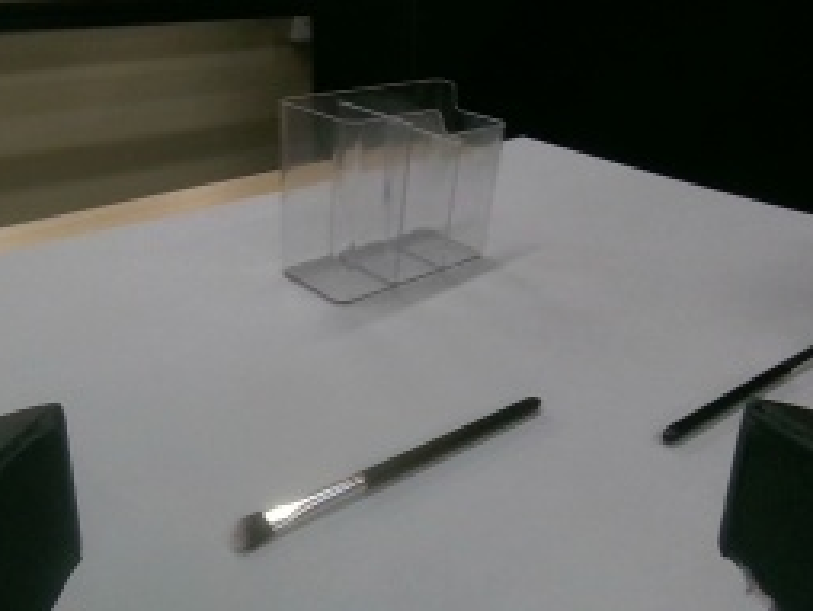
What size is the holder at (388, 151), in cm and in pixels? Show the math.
Real size ~ 12.4 cm
Edges: (392, 84), (392, 286)
Apparent size = 286 - 84 = 202 px
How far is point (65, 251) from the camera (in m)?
0.44
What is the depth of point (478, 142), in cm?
39.8
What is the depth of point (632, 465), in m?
0.28
